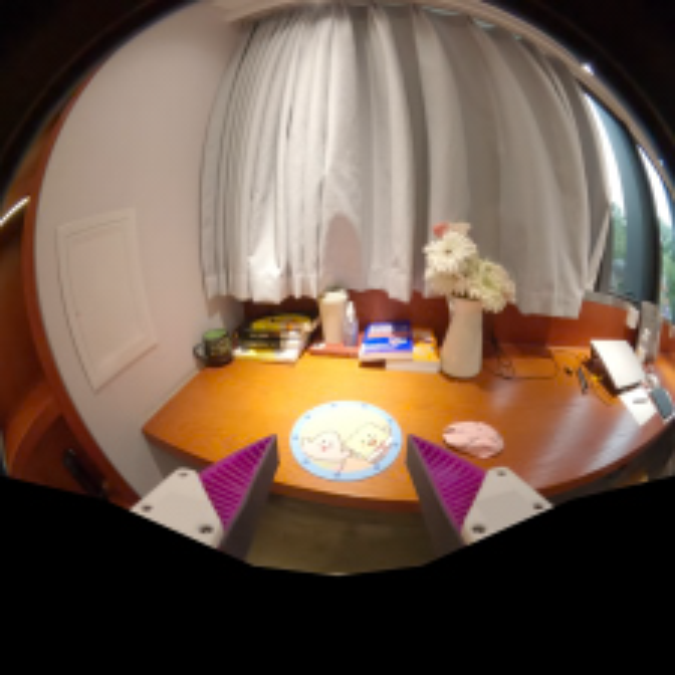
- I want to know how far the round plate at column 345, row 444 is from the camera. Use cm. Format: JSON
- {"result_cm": 47.7}
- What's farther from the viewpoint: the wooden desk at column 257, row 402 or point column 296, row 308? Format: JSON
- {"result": "point column 296, row 308"}
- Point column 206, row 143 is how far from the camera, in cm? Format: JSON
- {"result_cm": 57.0}
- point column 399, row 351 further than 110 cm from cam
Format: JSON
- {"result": false}
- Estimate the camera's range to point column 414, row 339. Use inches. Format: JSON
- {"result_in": 30.7}
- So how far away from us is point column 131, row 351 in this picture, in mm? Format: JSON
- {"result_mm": 473}
